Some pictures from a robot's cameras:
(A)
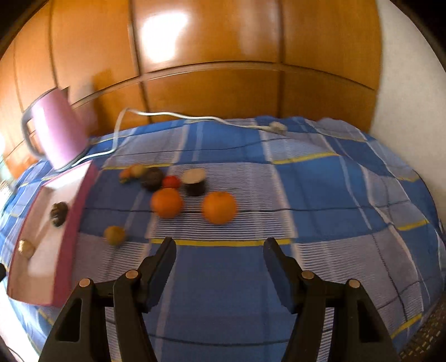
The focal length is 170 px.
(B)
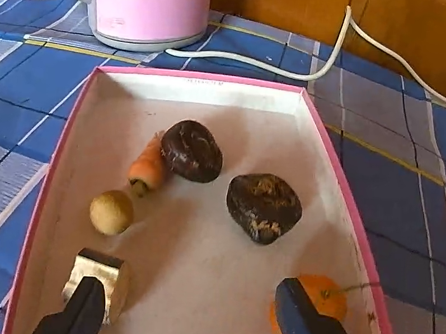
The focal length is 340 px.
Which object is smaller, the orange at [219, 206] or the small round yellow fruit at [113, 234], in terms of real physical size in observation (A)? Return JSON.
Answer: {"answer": "small round yellow fruit"}
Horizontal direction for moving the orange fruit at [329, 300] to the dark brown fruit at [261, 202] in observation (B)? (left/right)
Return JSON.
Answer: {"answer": "left"}
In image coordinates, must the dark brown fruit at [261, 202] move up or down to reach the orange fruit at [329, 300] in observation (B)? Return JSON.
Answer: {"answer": "down"}
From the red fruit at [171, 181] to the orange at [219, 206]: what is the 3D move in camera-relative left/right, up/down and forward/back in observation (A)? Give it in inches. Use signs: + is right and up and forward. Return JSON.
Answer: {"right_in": 2.7, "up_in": -1.2, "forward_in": -2.0}
